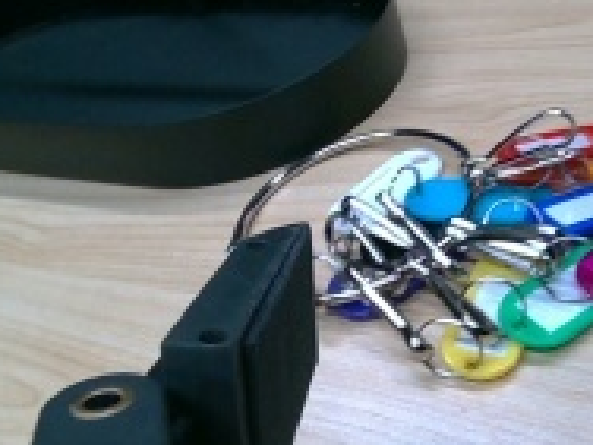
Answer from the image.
What is the true 3D distance from the keys near x=506, y=244 to pixel x=411, y=257? [inches] -> 1.1
I want to know how far the keys near x=506, y=244 is from the camera. [inches] -> 7.4
Depth check: which is nearer the camera, pixel x=301, y=140 or pixel x=427, y=320? -> pixel x=427, y=320
How far is pixel x=108, y=254 from me, looking through this camera? [inches] -> 10.4
Let me check the distance from pixel x=591, y=89 to pixel x=108, y=254. [inches] -> 7.5
does pixel x=269, y=386 sit further than 4.6 inches away from the lens
Reply YES or NO. -> NO.
